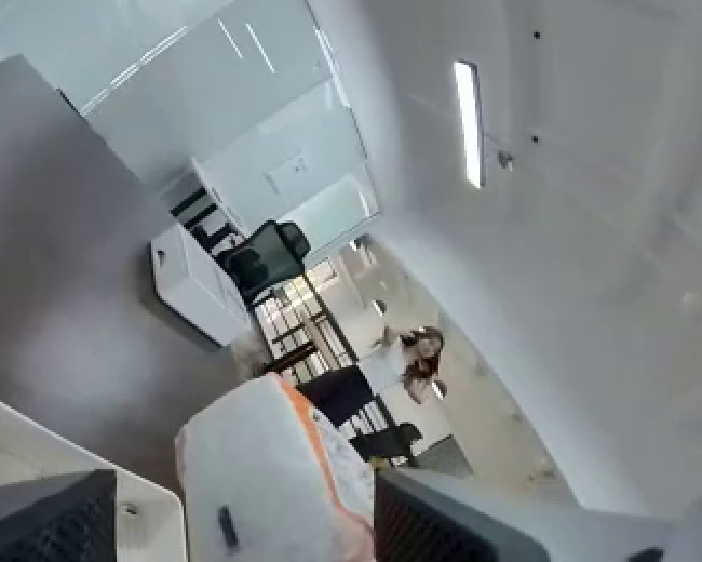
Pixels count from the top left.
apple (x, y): No apple in this image.
